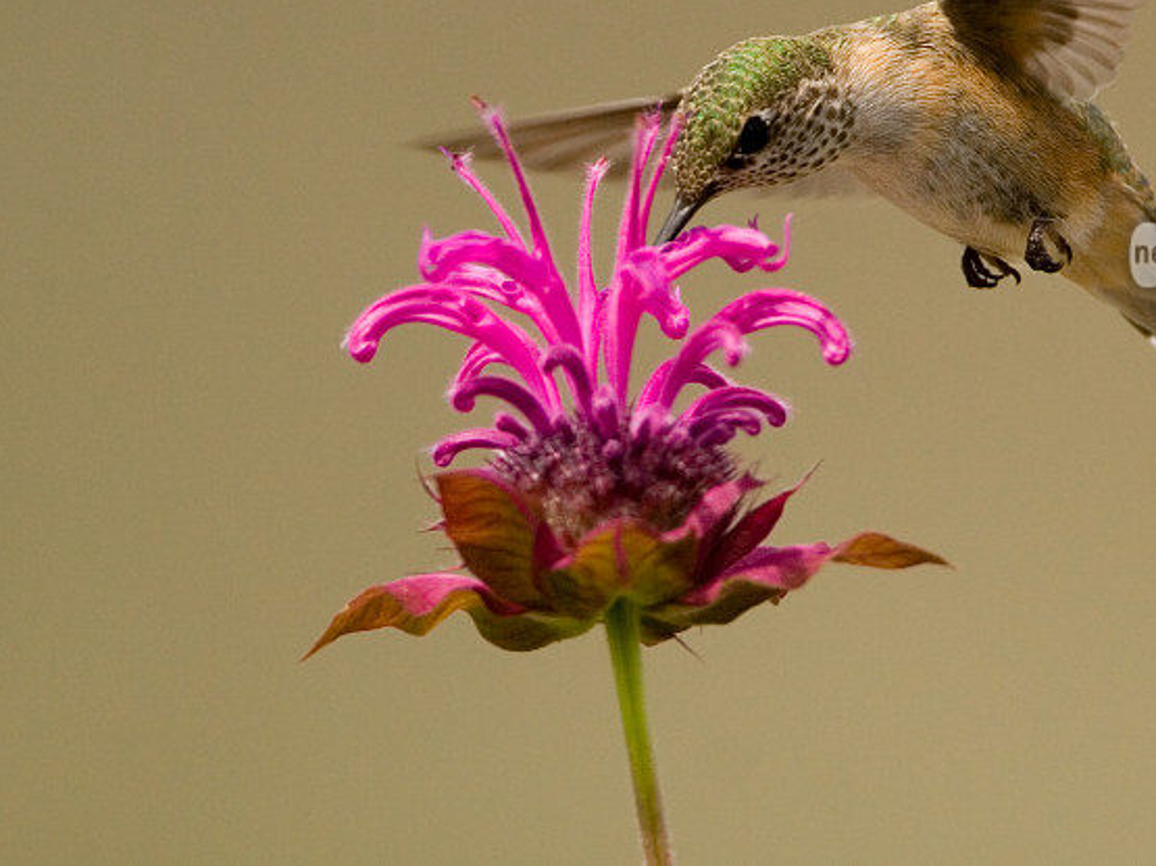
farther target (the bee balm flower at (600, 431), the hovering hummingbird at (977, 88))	The hovering hummingbird
